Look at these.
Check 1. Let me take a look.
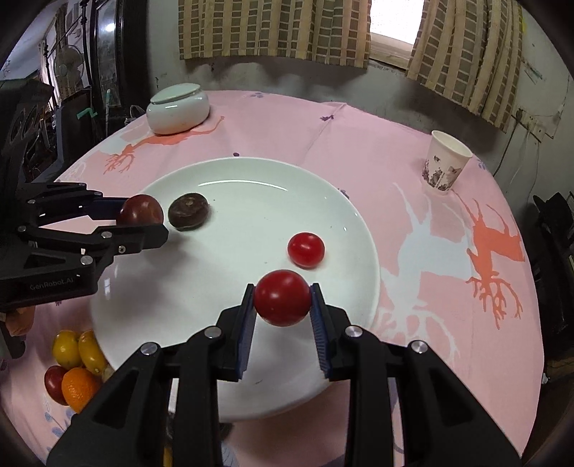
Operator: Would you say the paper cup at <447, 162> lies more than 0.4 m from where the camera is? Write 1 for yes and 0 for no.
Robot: 0
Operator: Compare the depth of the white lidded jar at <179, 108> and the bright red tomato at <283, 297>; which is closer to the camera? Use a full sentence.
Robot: For the white lidded jar at <179, 108> versus the bright red tomato at <283, 297>, closer to the camera is the bright red tomato.
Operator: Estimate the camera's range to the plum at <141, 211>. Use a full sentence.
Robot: The distance between the lens and the plum at <141, 211> is 0.131 m.
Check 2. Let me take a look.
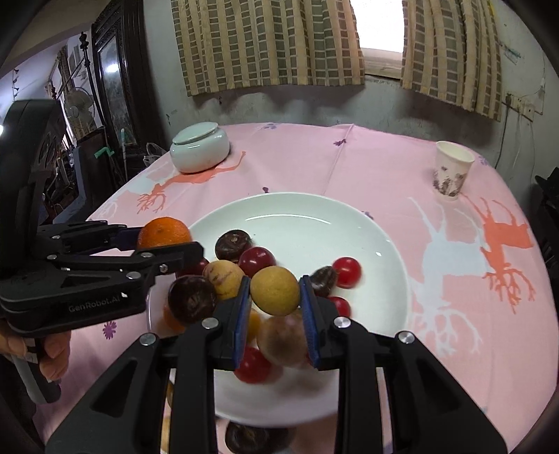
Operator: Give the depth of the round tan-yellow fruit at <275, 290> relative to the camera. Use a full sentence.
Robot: The distance from the camera to the round tan-yellow fruit at <275, 290> comes out to 0.105 m.
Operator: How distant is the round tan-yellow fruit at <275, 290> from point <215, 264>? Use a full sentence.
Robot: The distance from point <215, 264> to the round tan-yellow fruit at <275, 290> is 0.087 m.
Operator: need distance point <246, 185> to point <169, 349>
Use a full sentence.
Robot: Between point <246, 185> and point <169, 349>, the distance is 0.317 m.
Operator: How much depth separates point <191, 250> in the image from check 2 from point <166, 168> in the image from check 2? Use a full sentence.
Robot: The additional distance from the camera to point <166, 168> in the image from check 2, beyond point <191, 250> in the image from check 2, is 0.337 m.
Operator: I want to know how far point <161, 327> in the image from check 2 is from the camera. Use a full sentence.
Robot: The z-distance from the camera to point <161, 327> in the image from check 2 is 0.169 m.
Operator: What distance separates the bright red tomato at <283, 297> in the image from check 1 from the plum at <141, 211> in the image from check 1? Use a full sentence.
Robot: The distance separating the bright red tomato at <283, 297> in the image from check 1 and the plum at <141, 211> in the image from check 1 is roughly 0.114 m.
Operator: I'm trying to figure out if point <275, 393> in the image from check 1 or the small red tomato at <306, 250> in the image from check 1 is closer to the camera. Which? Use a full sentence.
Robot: Of point <275, 393> in the image from check 1 and the small red tomato at <306, 250> in the image from check 1, nearest the camera position is point <275, 393> in the image from check 1.
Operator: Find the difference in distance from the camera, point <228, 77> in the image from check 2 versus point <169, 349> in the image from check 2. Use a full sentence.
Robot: Point <228, 77> in the image from check 2 is farther from the camera than point <169, 349> in the image from check 2 by 0.788 m.
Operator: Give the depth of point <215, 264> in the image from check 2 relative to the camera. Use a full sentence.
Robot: In camera coordinates, point <215, 264> in the image from check 2 has a depth of 0.175 m.
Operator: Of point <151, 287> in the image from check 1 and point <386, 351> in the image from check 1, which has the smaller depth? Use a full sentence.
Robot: Looking at point <151, 287> in the image from check 1 and point <386, 351> in the image from check 1, what sits nearer the lens is point <386, 351> in the image from check 1.
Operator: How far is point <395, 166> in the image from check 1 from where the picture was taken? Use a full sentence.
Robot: As far as I can tell, point <395, 166> in the image from check 1 is 0.310 m from the camera.
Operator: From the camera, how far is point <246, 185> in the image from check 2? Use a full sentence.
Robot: The distance from the camera to point <246, 185> in the image from check 2 is 0.359 m.
